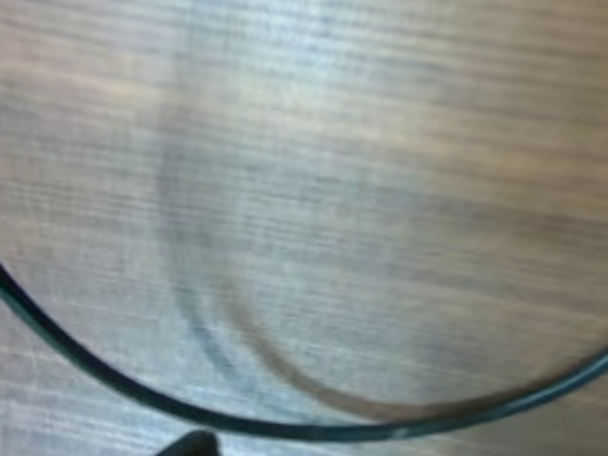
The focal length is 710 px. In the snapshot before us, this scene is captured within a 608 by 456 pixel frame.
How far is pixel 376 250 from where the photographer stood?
0.14m

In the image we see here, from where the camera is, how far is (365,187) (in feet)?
0.44

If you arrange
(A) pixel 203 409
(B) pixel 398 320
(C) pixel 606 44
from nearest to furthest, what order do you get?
(C) pixel 606 44 < (B) pixel 398 320 < (A) pixel 203 409

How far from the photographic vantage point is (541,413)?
0.13 meters

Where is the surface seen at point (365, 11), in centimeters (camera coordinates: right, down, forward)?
(1.1, -3.9, 12.8)

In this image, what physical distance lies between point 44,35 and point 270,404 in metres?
0.09

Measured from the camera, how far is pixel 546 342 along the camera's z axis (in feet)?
0.41

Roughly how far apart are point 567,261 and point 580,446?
37 mm

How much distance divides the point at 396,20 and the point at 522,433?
0.08m

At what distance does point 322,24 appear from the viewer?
0.432 feet

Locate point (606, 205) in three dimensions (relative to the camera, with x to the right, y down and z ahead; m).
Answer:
(0.053, -0.004, 0.117)

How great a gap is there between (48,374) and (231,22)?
0.302 ft

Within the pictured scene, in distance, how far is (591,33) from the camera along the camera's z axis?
112mm

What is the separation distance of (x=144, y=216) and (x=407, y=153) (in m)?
0.06

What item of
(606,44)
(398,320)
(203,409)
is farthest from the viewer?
(203,409)

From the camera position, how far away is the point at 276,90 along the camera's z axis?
0.453 feet

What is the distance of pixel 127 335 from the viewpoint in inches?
6.48

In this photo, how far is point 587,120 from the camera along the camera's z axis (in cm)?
11.6

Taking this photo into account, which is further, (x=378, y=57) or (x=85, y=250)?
(x=85, y=250)

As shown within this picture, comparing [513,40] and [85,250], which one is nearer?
[513,40]

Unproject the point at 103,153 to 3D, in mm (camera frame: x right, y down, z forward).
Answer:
(-40, -15, 157)

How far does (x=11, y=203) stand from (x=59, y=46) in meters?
0.04

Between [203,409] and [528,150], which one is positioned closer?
[528,150]
